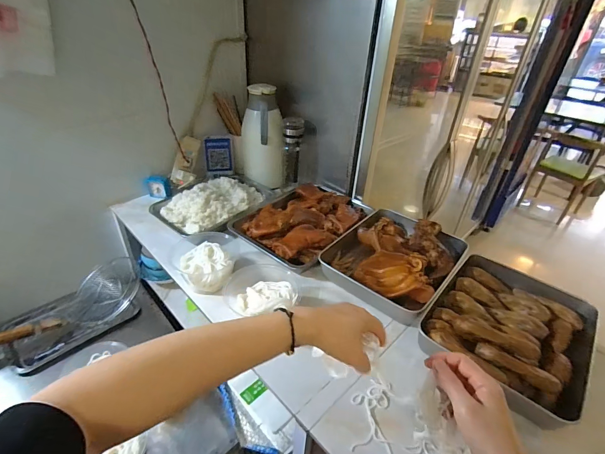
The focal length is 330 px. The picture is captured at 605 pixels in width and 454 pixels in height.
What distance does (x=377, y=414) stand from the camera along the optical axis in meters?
0.496

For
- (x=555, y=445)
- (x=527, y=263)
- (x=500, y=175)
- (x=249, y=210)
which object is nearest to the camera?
(x=555, y=445)

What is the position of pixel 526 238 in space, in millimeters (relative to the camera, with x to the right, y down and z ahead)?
(1574, 84, 2295)

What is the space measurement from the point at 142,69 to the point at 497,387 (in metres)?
1.048

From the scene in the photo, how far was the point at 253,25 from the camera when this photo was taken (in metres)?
0.983

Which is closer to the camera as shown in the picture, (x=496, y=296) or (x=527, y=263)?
(x=496, y=296)

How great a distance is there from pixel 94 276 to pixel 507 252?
98.76 inches

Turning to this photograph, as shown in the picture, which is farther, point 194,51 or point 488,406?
point 194,51

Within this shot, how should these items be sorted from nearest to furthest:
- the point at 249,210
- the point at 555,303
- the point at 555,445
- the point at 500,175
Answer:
the point at 555,445
the point at 555,303
the point at 249,210
the point at 500,175

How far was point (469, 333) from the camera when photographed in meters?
0.561

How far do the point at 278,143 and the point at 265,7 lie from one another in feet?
1.274

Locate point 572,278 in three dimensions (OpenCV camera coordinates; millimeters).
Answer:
(1833, 347, 2213)

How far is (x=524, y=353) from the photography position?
1.724ft

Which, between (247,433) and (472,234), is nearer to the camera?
(247,433)

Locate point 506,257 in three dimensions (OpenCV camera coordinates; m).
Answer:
(1.469, 0.221, 2.347)

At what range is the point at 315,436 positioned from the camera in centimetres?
47.0

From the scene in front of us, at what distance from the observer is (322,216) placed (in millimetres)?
830

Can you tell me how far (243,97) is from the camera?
103.5 cm

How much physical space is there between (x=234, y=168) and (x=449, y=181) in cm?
82.9

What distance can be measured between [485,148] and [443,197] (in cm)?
61.9

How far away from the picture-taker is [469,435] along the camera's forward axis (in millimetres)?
320

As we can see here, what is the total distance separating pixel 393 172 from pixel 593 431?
3.085 ft

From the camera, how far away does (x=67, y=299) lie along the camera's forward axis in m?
0.957
